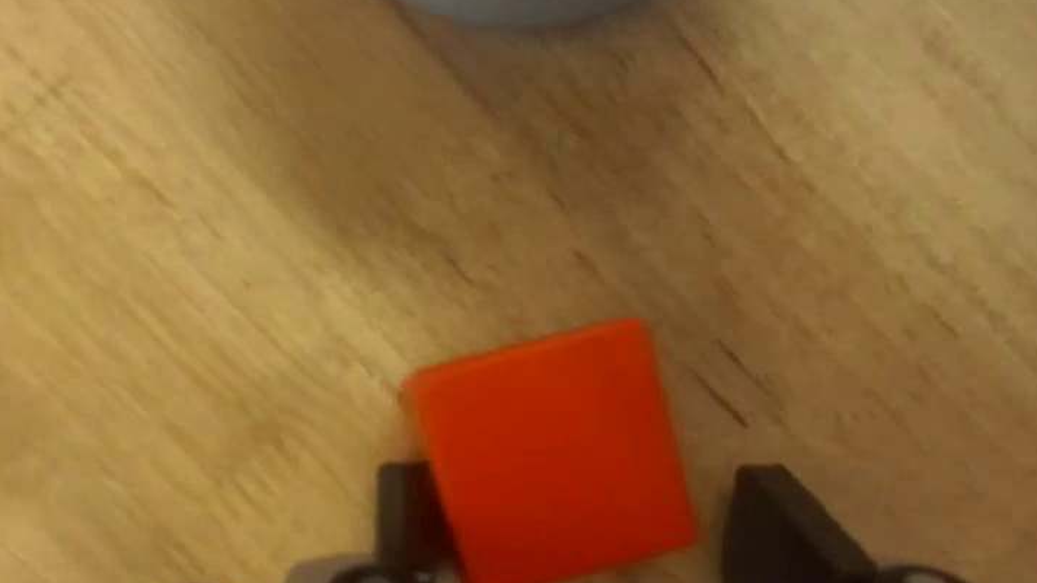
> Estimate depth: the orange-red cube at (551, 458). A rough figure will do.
Somewhere near 14 centimetres.
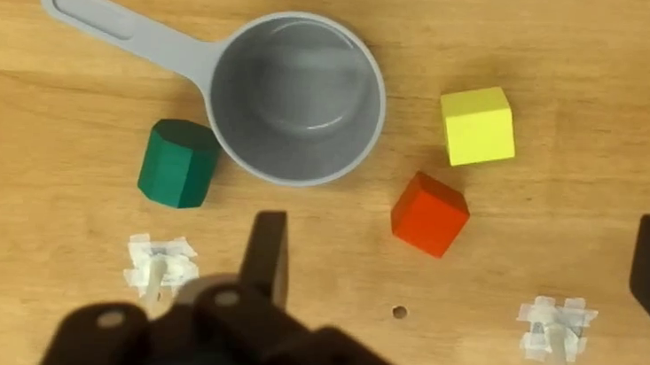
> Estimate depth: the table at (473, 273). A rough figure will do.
Somewhere near 40 centimetres.
